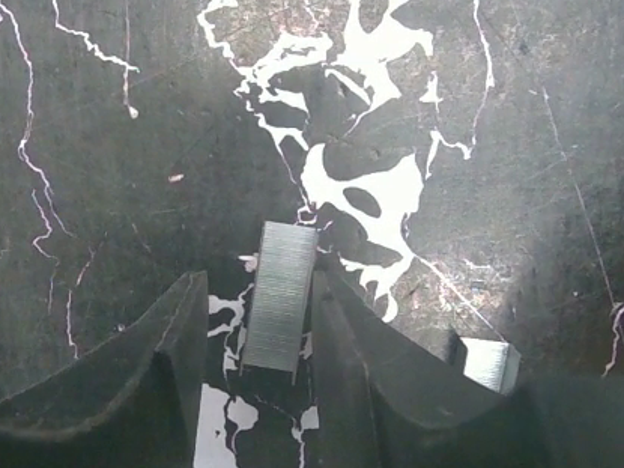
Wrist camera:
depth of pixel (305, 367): 15.9 cm
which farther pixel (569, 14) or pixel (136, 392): Pixel (569, 14)
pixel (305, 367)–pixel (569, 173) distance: 7.6 cm
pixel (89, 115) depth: 14.4 cm
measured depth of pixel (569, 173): 15.2 cm
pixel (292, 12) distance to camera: 14.2 cm
